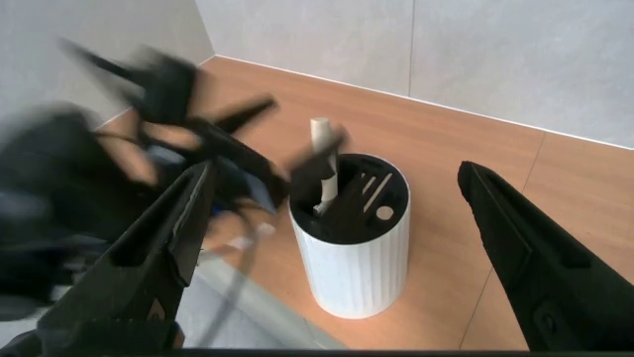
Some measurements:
The 3D distance between point (322, 212) and point (352, 187) comes to 5.2 cm.
The 3D distance between point (448, 236) and point (475, 134) comes to 30.0 cm.
The 3D distance between point (527, 182) and point (515, 169) comes to 3.9 cm.
Point (322, 212) appears at a camera distance of 41.7 cm.
Out of point (475, 134) and point (448, 236), closest to the camera is point (448, 236).
